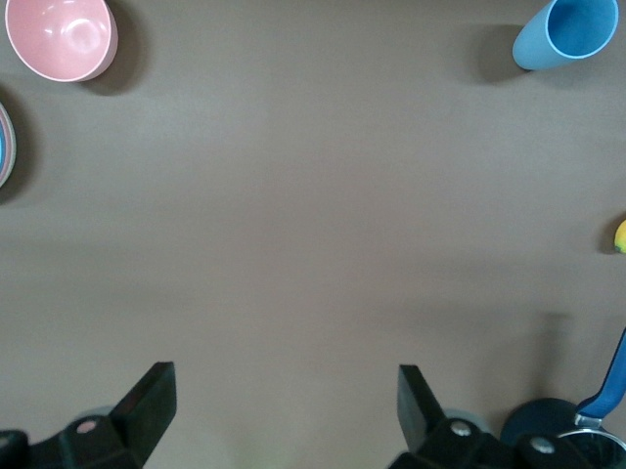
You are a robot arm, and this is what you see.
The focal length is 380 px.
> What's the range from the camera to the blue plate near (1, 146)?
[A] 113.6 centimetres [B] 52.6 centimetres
[B]
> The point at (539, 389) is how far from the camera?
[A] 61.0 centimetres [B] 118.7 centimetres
[A]
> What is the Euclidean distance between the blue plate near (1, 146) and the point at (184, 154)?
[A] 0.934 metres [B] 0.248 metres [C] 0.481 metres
[B]
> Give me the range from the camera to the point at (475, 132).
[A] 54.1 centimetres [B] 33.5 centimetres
[A]
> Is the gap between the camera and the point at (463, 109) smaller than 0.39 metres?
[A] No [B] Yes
[A]
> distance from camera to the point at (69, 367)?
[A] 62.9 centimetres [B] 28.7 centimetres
[A]
